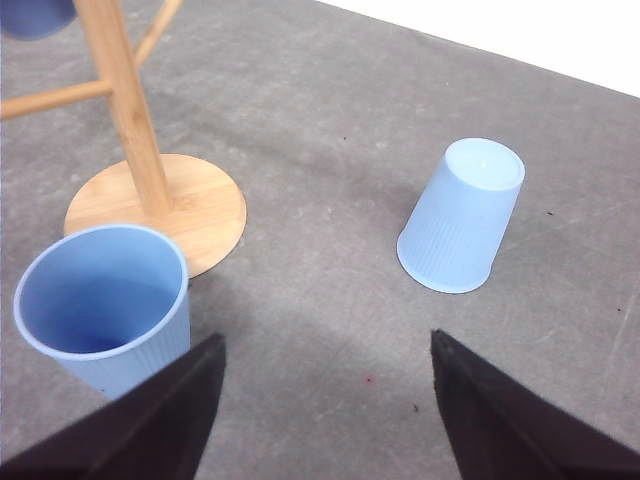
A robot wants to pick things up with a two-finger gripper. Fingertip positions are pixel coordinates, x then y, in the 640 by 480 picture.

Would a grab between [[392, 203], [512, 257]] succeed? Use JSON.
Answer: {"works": false, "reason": "slips"}

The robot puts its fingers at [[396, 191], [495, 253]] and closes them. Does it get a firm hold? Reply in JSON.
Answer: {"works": false, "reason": "slips"}

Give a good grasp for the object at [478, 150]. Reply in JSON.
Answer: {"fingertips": [[415, 179], [523, 222]]}

